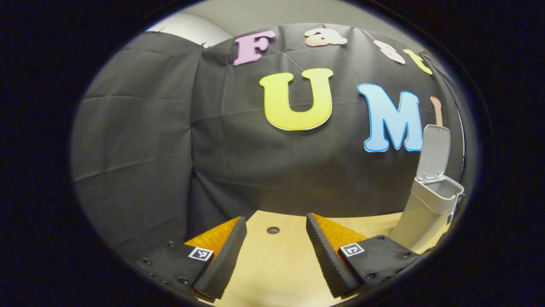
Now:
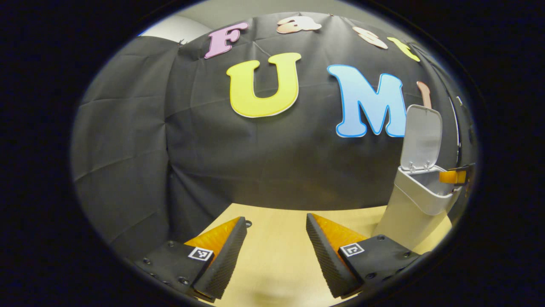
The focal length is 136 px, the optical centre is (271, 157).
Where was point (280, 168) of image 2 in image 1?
[311, 179]
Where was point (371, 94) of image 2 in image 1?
[394, 112]
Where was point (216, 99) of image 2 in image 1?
[249, 109]
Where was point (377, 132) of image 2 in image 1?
[397, 147]
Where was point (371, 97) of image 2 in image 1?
[393, 115]
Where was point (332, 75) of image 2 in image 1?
[361, 94]
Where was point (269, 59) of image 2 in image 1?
[302, 73]
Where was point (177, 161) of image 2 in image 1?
[202, 167]
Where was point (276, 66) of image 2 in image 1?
[310, 81]
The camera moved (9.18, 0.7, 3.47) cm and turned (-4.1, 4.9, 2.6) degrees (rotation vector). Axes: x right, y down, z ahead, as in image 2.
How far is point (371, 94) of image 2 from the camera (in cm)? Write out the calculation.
In image 1: (394, 112)
Lens distortion: too large to triangulate
Depth by eye ≈ 36.2 cm
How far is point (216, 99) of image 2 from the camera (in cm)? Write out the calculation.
In image 1: (249, 109)
Lens distortion: too large to triangulate
Depth by eye ≈ 56.6 cm
